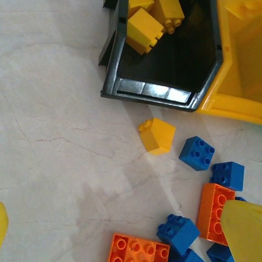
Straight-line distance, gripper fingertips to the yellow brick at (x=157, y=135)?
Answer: 155mm
